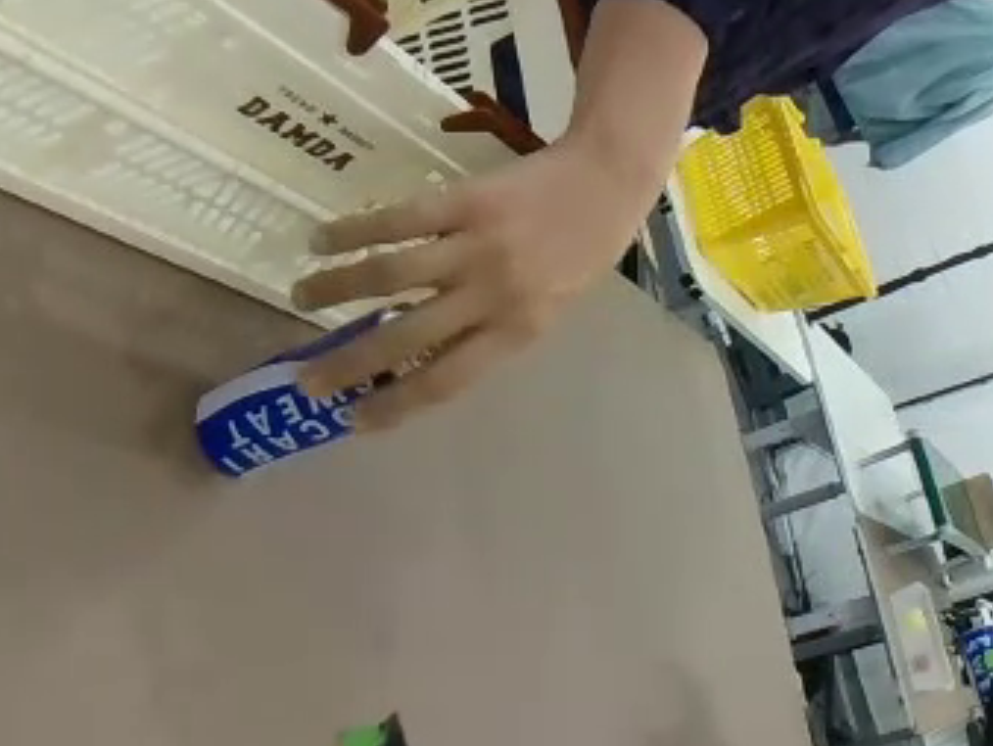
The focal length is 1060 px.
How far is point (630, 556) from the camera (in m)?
0.983
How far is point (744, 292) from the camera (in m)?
1.843
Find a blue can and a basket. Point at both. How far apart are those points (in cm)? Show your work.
Blue can: at (257, 421), depth ~ 51.7 cm
Basket: at (771, 215), depth ~ 165.2 cm
Difference across the image ~ 52.6 cm
Depth difference = 165.2 - 51.7 = 113.5 cm
Total distance = sqrt(difference across the image**2 + depth difference**2) = sqrt(52.6**2 + 113.5**2) = 125.1 cm
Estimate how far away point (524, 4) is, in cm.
68.3
